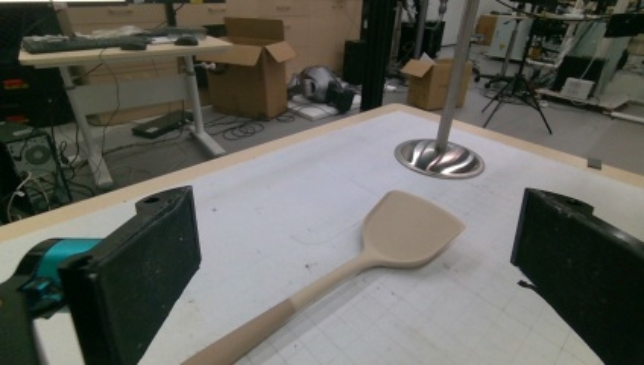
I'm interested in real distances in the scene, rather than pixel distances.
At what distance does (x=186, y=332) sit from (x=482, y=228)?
34.1cm

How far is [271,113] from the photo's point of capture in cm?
250.1

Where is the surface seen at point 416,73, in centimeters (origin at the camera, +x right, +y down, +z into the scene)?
(79.5, -91.2, 276.2)

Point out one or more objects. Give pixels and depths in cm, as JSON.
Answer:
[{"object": "spatula", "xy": [357, 262], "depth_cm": 33.0}]

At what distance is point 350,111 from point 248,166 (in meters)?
2.25

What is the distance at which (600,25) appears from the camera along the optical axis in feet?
9.99

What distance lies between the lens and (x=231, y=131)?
2.32 metres

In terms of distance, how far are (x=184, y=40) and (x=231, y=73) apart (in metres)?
0.91

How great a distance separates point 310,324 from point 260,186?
23.6 cm

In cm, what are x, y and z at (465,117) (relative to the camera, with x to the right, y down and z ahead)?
(113.9, -51.3, 261.2)

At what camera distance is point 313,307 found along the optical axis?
29.6 cm

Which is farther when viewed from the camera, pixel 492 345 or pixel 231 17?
pixel 231 17

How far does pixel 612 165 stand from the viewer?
196.5 centimetres

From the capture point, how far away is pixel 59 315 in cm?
27.9

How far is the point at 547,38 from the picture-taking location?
340.4 centimetres

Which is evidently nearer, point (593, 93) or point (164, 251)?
point (164, 251)

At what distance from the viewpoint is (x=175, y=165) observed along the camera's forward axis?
1873 millimetres

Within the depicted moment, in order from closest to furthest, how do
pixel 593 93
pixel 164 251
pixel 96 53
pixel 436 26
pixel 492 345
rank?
1. pixel 164 251
2. pixel 492 345
3. pixel 96 53
4. pixel 593 93
5. pixel 436 26
